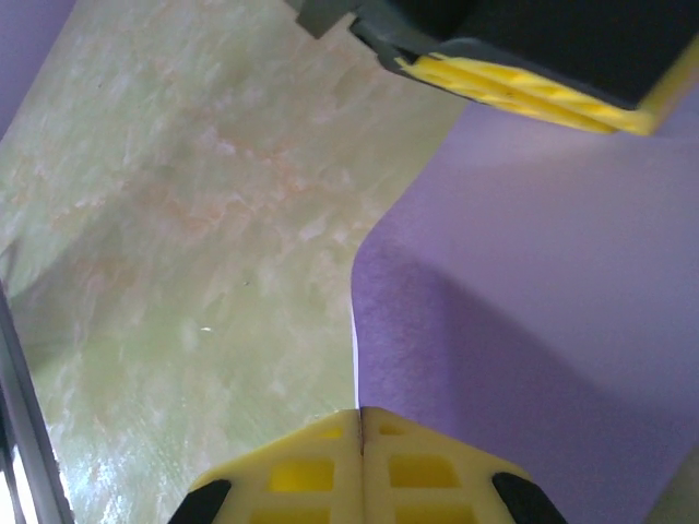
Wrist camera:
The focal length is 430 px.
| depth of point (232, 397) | 17.0 centimetres |
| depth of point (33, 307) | 30.0 centimetres |
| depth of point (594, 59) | 7.1 centimetres |
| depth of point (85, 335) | 24.8 centimetres |
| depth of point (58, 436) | 23.4 centimetres |
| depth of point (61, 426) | 23.5 centimetres |
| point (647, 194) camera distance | 10.9 centimetres |
